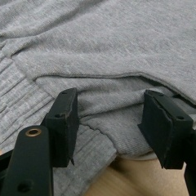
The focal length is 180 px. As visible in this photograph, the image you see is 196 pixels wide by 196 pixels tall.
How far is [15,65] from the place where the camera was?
0.12 m

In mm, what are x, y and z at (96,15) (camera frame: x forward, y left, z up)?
(151, 1, 70)

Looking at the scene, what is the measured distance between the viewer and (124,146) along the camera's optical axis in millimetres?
91

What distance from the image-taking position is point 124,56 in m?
0.12

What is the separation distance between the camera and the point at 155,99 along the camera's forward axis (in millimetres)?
86

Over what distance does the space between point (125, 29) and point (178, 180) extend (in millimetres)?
110

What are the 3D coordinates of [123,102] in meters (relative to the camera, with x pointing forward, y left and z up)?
(0.100, -0.014, -0.003)

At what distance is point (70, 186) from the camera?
0.09 m

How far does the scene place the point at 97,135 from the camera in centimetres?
9.6

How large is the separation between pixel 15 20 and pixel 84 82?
97 millimetres

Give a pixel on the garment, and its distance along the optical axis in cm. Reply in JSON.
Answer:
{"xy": [127, 40], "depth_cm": 12.9}

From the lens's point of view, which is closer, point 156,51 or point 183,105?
point 183,105

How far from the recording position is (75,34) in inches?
5.27

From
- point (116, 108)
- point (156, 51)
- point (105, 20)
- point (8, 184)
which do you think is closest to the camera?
point (8, 184)

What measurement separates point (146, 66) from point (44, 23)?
0.293 ft

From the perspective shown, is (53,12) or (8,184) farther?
(53,12)

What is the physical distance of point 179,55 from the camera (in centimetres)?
12.2

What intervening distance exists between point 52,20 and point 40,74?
5.8cm
